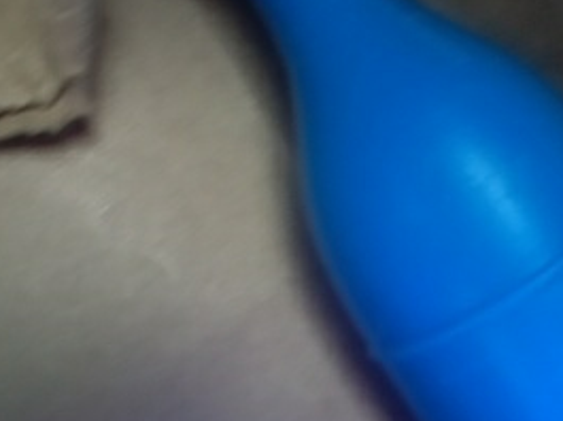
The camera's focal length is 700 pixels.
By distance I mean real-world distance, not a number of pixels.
What's the distance between point (x=479, y=3) and point (x=491, y=81)?
I get 1.6cm.
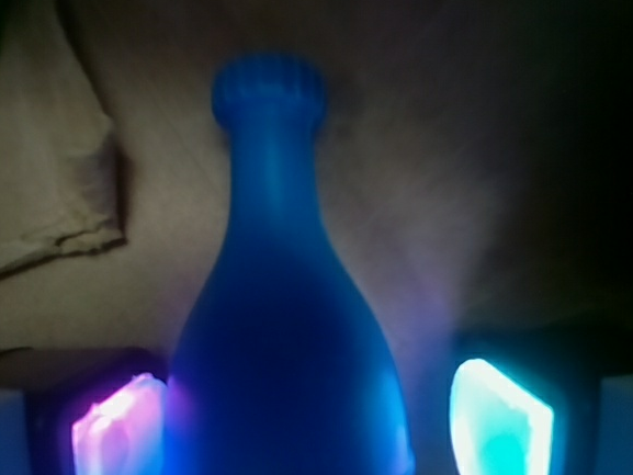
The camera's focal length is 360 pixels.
What's the distance between point (x=388, y=278) and point (x=176, y=59)?
I get 5.6cm.
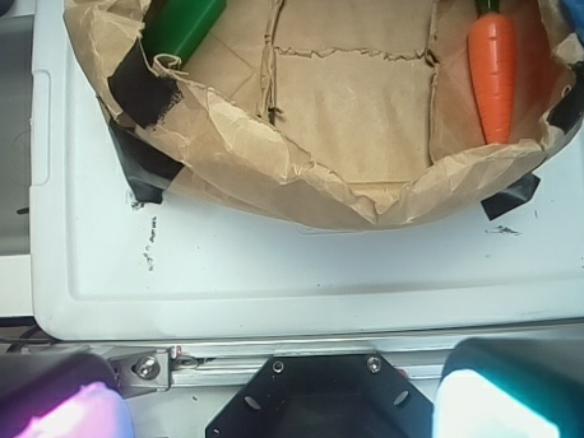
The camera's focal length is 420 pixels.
What's the distance between point (x=8, y=288) and point (x=156, y=116)?
I get 20.1cm.
